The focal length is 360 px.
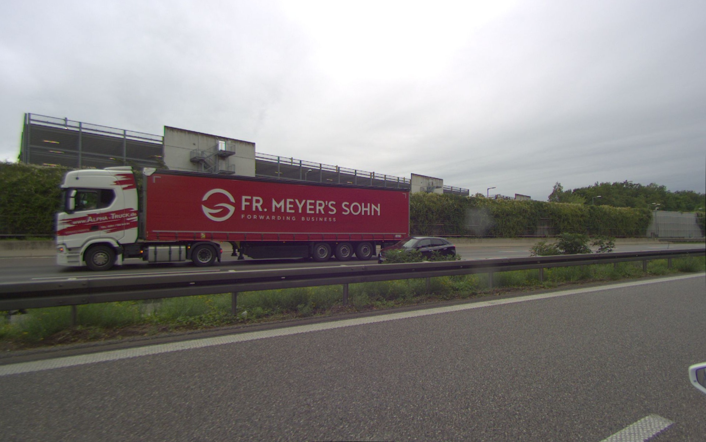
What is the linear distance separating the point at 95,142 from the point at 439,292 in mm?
55252

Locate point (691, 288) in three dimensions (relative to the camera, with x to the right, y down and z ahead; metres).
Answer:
(8.08, 1.50, 8.72)

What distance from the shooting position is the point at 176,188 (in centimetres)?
1537

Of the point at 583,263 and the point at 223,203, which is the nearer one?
the point at 583,263

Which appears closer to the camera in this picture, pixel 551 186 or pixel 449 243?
pixel 449 243

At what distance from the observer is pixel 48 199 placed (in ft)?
66.8

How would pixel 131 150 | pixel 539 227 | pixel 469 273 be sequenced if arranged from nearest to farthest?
1. pixel 469 273
2. pixel 539 227
3. pixel 131 150

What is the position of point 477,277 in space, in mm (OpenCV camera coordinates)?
(3000, 1284, 8955)

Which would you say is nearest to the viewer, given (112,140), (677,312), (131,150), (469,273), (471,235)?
(677,312)

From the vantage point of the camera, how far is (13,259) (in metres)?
17.0

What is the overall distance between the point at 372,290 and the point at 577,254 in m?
6.45

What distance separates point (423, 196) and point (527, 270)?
1227 centimetres

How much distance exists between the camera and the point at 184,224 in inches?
622

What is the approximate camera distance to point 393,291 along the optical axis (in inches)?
293

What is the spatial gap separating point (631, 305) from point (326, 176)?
65.3 m

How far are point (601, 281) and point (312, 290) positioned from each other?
26.4 ft

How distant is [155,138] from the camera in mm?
49629

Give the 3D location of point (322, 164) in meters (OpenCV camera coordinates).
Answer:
(-6.36, -10.99, 69.86)

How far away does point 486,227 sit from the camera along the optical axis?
38.5 m

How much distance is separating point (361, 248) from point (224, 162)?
42904mm

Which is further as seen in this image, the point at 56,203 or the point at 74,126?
the point at 74,126

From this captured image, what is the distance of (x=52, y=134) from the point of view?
44256 mm

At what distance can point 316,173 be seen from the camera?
7299 centimetres
